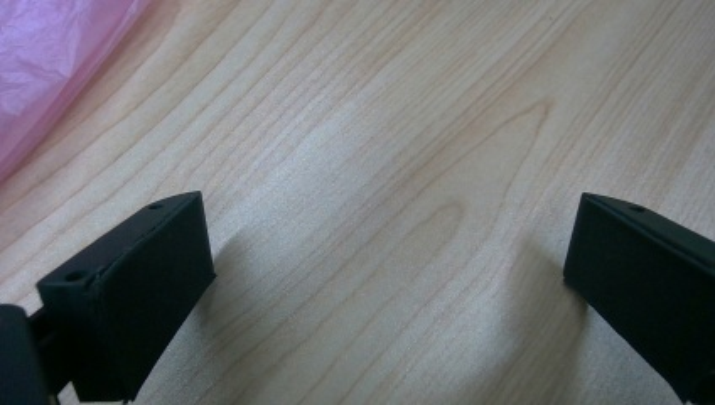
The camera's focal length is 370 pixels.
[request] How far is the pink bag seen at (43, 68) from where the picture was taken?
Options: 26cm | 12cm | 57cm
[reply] 12cm
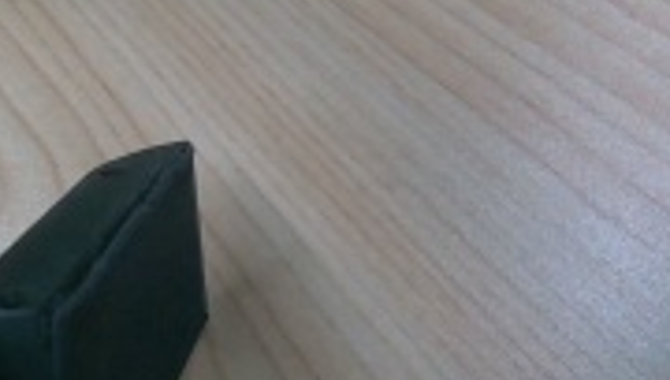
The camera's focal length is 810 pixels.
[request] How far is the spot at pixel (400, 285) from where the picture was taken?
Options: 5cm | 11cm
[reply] 11cm
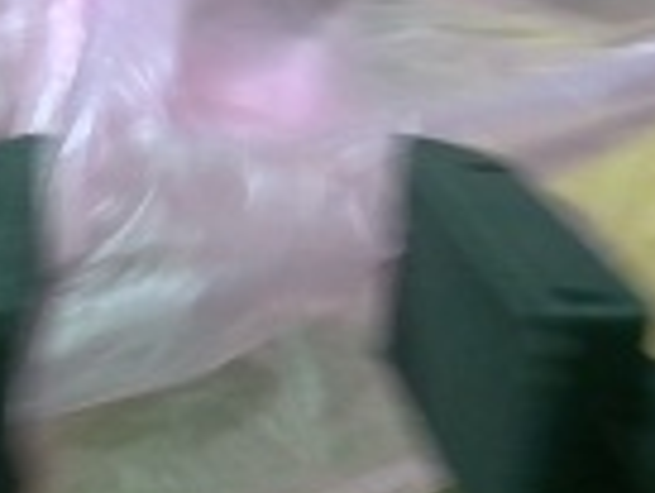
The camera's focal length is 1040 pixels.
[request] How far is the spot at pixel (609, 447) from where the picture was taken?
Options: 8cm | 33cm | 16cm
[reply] 8cm
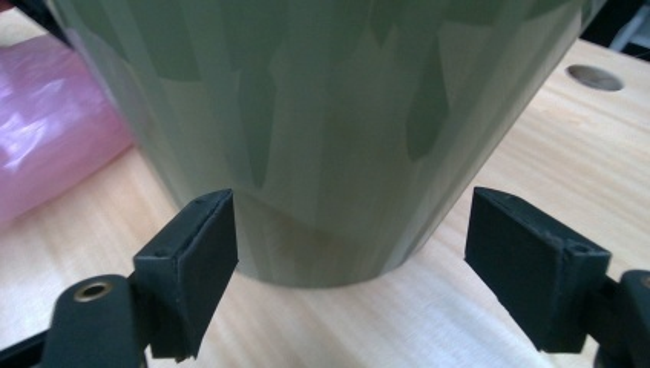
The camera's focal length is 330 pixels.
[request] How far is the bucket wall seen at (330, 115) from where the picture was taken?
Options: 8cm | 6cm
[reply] 8cm
